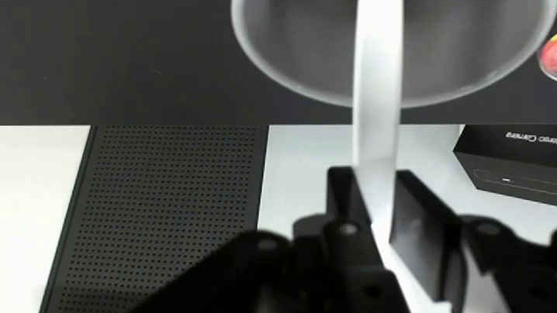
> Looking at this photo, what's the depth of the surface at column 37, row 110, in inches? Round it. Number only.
19
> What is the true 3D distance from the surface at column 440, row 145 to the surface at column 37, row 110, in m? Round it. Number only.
0.57
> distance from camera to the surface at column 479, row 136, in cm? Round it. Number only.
72
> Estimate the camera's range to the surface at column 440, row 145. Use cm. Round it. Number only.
85
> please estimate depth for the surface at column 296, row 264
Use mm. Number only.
122
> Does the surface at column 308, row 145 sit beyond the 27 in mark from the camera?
yes
